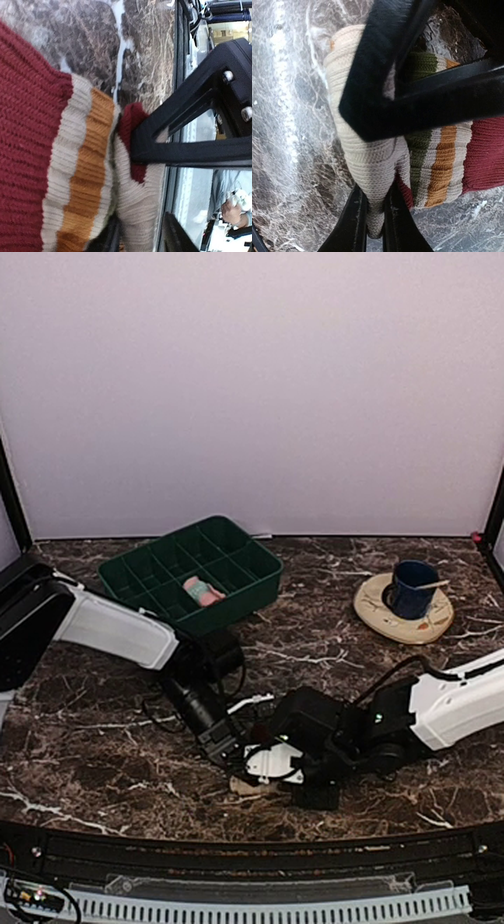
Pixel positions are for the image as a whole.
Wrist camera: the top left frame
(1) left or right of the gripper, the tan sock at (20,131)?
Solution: left
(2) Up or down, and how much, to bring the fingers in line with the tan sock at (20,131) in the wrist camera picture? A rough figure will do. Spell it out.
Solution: up: six centimetres
